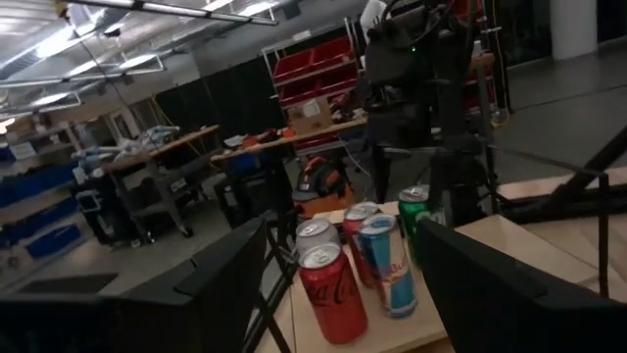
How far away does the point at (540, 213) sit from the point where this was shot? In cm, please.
about 59.4 cm

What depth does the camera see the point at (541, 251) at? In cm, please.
about 46.3 cm

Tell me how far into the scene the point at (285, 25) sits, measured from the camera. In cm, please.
about 479.4 cm

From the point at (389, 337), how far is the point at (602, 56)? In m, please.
about 6.566 m

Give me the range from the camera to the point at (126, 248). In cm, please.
about 379.6 cm

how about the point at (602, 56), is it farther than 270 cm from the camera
yes

